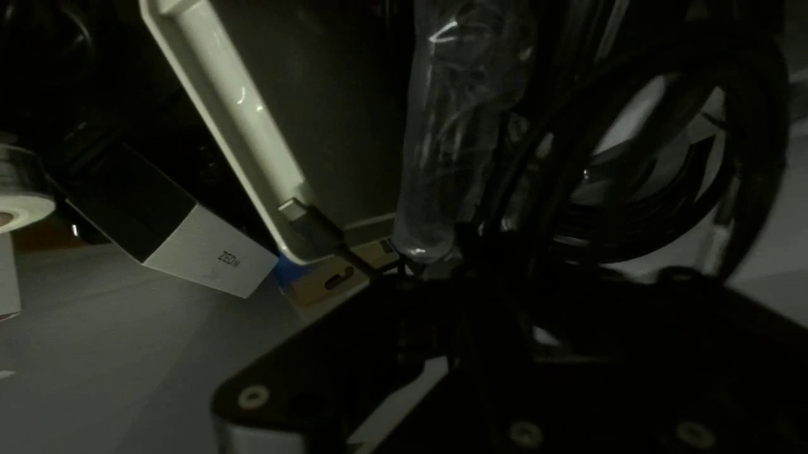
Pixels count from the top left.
| spatial distance the USB-type connector seen at (315,227) to the ZED box seen at (211,253) | 16.7 centimeters. |
| the ZED box depth (from camera) | 30.3 centimeters. |
| gripper opening for the ZED box | 4.5 centimeters. |
